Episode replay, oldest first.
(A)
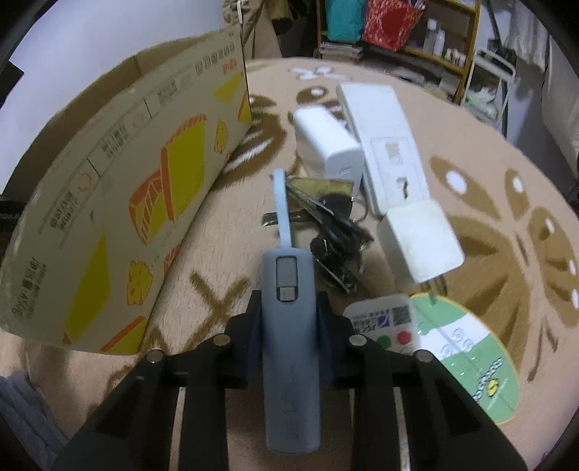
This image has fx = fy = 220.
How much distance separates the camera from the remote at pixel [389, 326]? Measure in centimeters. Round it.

Roughly 10 centimeters.

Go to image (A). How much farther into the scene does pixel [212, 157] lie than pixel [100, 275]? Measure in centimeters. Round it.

Roughly 8 centimeters.

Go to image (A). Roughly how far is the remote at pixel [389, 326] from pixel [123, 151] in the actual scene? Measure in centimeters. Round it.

Roughly 16 centimeters.

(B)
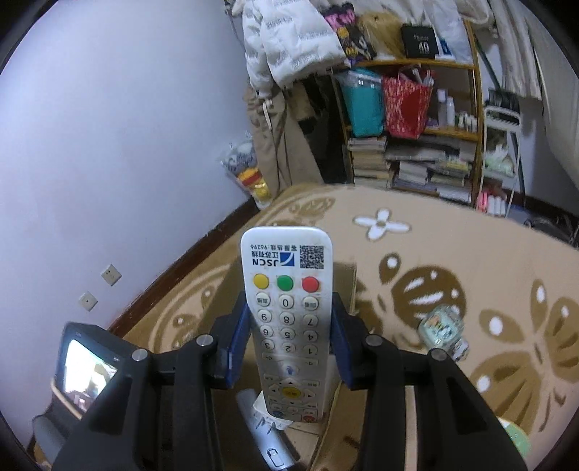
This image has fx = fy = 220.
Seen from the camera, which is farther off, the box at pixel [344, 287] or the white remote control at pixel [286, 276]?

The box.

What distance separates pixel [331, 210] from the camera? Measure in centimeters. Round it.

Roughly 48 centimeters.

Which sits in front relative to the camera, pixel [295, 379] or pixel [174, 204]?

Pixel [295, 379].

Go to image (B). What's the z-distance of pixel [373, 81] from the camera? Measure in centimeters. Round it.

Roughly 71 centimeters.

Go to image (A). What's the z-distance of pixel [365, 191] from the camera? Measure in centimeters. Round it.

Roughly 16 centimeters.

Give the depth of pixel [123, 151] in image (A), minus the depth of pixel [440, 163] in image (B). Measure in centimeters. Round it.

-73 centimeters.

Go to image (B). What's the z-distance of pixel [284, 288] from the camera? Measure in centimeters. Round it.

Roughly 10 centimeters.

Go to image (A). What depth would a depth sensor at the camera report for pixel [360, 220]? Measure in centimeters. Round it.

Roughly 15 centimeters.

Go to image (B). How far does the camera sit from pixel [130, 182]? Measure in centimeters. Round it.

Roughly 83 centimeters.

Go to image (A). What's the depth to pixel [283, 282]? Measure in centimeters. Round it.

Roughly 10 centimeters.

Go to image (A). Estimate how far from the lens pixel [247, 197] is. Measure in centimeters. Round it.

Roughly 17 centimeters.

